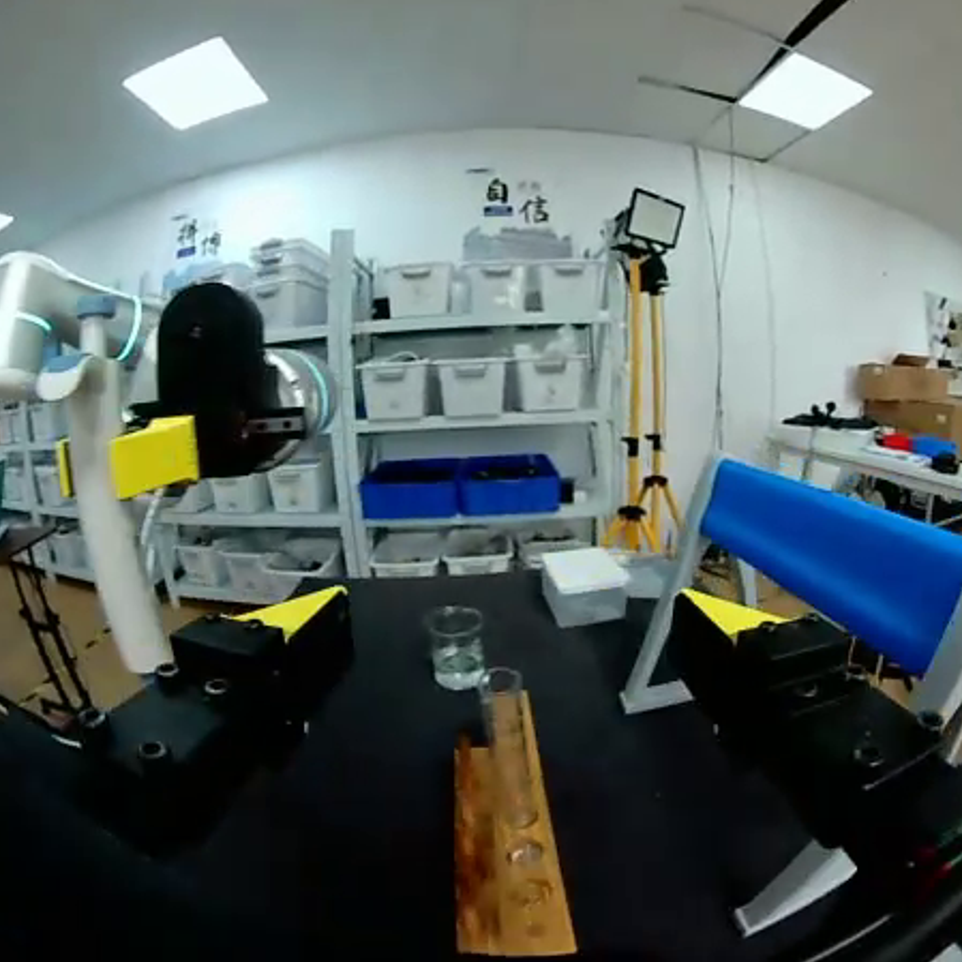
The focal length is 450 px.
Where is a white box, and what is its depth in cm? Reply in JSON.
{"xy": [470, 380], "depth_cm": 176.6}
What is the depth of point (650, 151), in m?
2.32
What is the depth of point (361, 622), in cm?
60.9
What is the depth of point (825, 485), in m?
2.65
